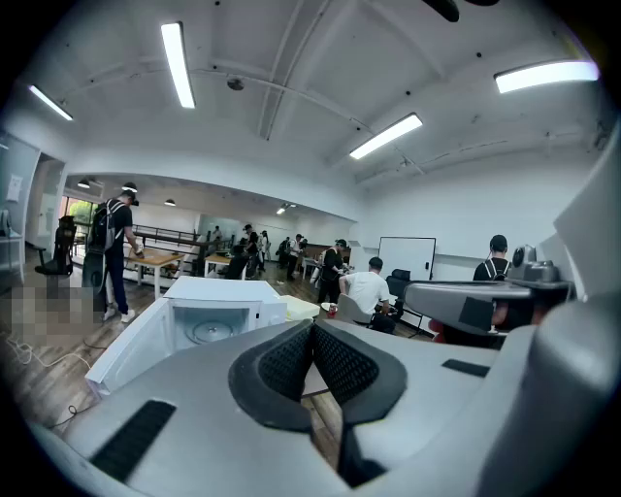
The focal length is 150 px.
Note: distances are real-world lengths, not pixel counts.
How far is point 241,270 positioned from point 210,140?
269.5cm

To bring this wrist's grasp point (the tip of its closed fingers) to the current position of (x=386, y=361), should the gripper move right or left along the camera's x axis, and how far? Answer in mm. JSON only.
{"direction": "right", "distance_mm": 23}

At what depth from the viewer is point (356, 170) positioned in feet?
11.052

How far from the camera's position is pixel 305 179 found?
10.223 ft

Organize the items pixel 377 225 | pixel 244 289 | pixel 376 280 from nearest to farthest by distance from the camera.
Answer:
pixel 244 289, pixel 376 280, pixel 377 225

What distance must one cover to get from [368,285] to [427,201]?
2.143m

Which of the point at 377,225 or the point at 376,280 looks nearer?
the point at 376,280

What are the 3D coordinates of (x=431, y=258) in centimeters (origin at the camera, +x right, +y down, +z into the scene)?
(202.0, 18.4, 206.4)

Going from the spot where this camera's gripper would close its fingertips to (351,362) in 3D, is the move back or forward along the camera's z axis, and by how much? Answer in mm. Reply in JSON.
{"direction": "back", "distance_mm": 48}

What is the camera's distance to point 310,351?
0.099m

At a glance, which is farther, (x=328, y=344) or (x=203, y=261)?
(x=203, y=261)

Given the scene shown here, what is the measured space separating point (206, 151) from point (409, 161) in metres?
3.866

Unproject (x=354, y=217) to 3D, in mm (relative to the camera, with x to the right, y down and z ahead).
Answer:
(1142, -793, 3746)

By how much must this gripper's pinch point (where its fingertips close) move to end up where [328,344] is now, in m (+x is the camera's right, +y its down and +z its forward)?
(0.003, 0.010, -0.024)

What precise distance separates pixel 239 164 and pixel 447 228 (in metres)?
4.034

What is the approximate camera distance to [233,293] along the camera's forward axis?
1.760 feet

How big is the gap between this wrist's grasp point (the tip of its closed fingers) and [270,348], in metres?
0.056

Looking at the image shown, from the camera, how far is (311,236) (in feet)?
17.200

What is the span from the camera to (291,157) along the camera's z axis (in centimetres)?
292.6

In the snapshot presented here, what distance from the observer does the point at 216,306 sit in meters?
0.442

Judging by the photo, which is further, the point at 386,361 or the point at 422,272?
the point at 422,272

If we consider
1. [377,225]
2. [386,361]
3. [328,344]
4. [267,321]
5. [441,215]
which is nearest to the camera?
[386,361]

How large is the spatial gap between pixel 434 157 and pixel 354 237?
8.508 feet

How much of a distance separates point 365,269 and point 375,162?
2.545 metres

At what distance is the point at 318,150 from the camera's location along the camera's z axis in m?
3.003

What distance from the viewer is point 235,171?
2521 millimetres

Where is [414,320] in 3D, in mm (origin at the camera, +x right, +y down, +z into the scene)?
(1851, 1312, 2145)
